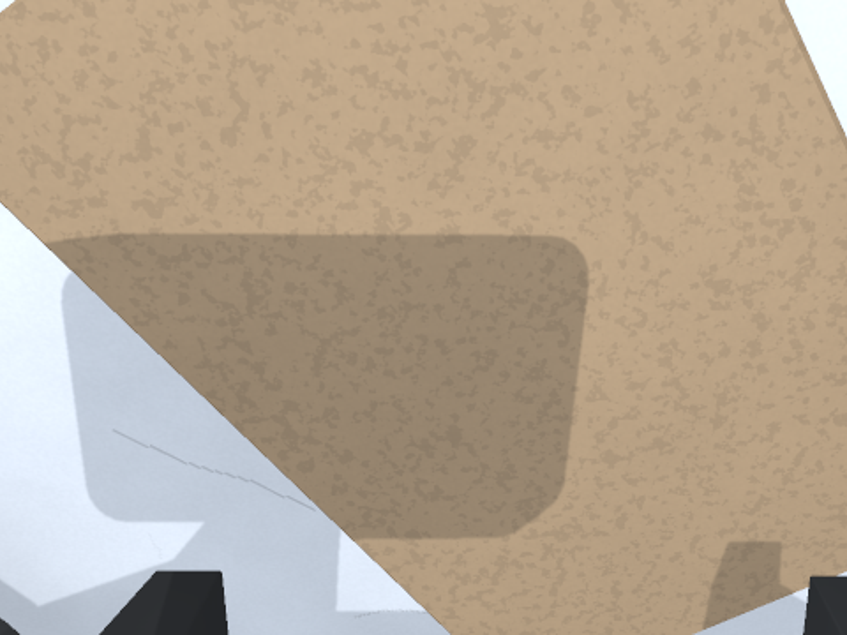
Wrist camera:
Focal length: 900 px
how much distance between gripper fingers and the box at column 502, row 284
44 mm
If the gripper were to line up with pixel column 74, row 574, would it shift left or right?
left
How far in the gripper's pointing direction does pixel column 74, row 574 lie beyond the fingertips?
59 mm
